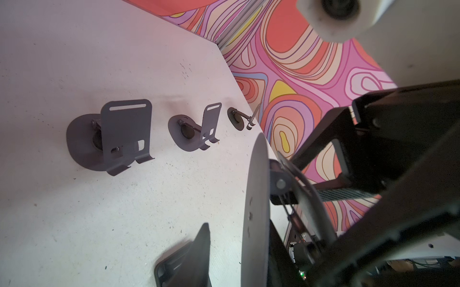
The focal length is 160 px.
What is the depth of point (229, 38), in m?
0.740
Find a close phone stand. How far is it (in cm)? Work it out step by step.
Location: (107, 136)
Edge pixels: (107, 102), (112, 175)
Apparent size = √((112 - 107)² + (175 - 102)²) = 73 px
True size ≈ 8.3 cm
Depth = focal length × true size / apparent size = 160 × 8.3 / 73 = 18.2 cm
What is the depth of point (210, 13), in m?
0.602
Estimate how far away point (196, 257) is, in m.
0.068
